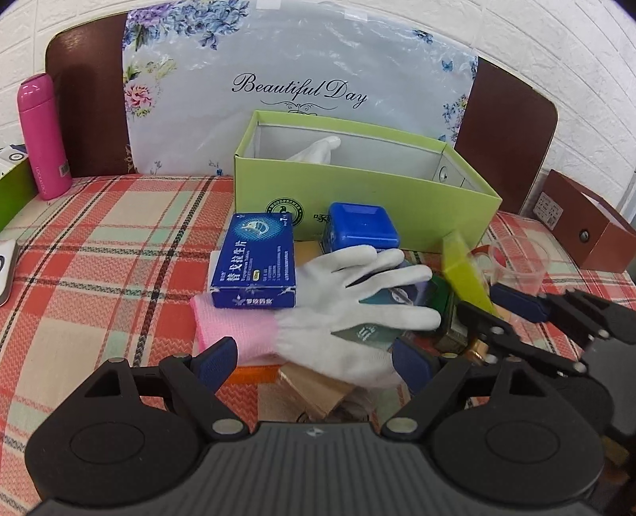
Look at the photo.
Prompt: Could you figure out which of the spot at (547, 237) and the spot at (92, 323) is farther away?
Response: I'd go with the spot at (547, 237).

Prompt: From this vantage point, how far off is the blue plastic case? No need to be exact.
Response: Its depth is about 0.24 metres.

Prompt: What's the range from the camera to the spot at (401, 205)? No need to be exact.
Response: 0.28 metres from the camera.

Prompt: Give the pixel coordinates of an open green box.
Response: (357, 190)

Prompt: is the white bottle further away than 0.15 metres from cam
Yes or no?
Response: No white bottle in view, so I can't say.

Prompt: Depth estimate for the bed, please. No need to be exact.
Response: The camera can't see the bed from here.

